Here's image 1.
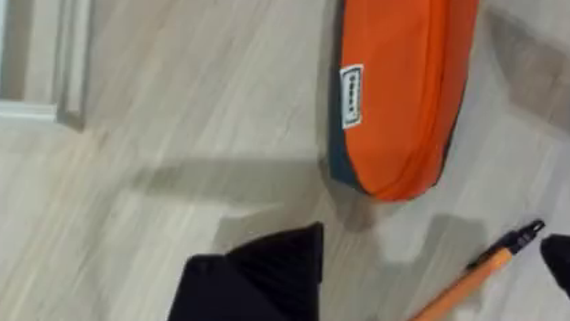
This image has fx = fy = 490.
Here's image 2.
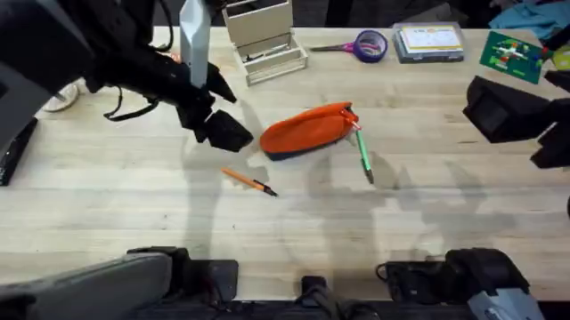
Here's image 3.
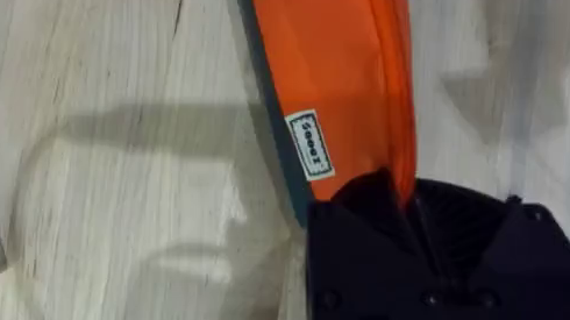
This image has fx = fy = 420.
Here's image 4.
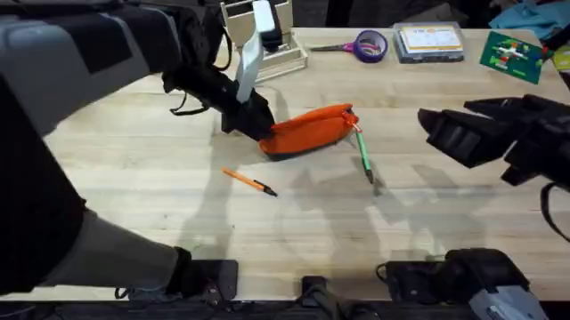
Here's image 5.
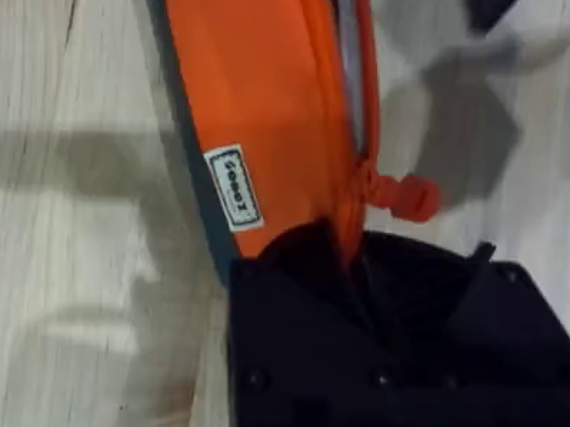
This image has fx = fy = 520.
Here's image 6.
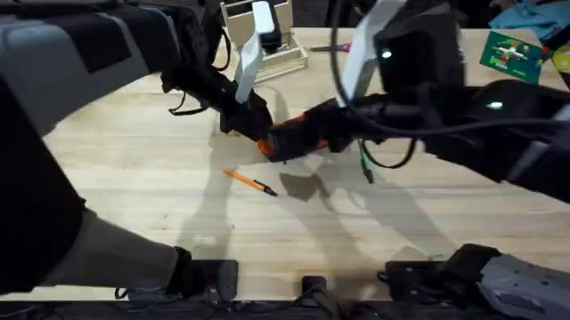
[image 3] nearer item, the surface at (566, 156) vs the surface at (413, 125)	surface at (413, 125)
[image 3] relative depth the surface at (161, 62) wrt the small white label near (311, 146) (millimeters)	57
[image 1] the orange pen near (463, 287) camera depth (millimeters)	331
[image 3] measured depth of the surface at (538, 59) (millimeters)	301
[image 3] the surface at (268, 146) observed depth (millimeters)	273
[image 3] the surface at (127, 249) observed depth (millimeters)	260
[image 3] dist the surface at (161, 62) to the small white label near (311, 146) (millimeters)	119
